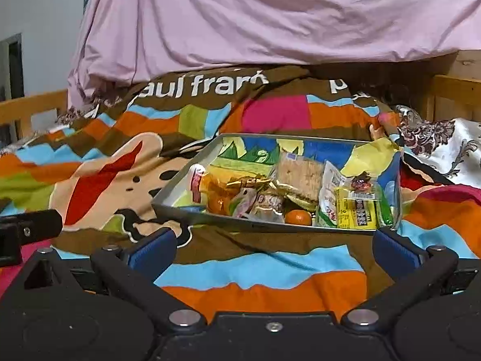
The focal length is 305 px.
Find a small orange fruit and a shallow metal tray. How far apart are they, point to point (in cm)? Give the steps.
Small orange fruit: at (298, 217), depth ≈ 36.1 cm
Shallow metal tray: at (172, 210), depth ≈ 41.3 cm
Difference across the image ≈ 17.4 cm
Depth difference = 41.3 − 36.1 = 5.2 cm
Total distance = √(difference across the image² + depth difference²) = √(17.4² + 5.2²) = 18.2 cm
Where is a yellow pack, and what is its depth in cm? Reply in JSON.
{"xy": [354, 212], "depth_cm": 37.3}
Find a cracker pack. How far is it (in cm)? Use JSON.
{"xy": [298, 176], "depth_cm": 43.7}
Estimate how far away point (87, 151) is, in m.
0.530
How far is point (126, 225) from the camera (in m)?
0.396
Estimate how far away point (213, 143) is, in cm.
60.0
